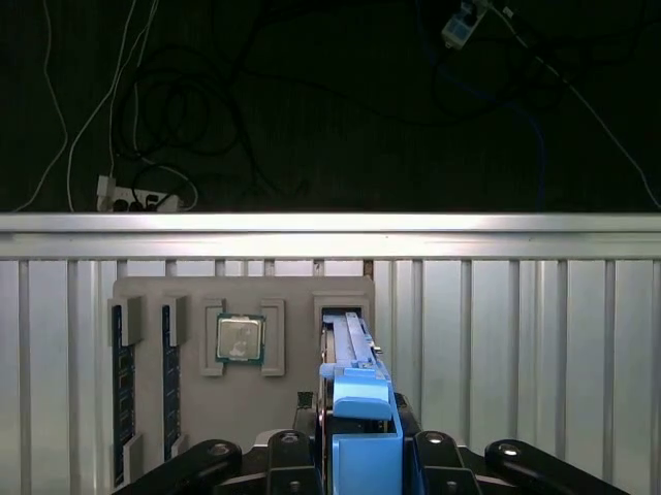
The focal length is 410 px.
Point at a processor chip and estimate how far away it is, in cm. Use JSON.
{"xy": [240, 335], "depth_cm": 31.1}
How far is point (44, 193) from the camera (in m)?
1.16
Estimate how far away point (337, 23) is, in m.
1.16
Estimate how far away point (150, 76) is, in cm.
116.1
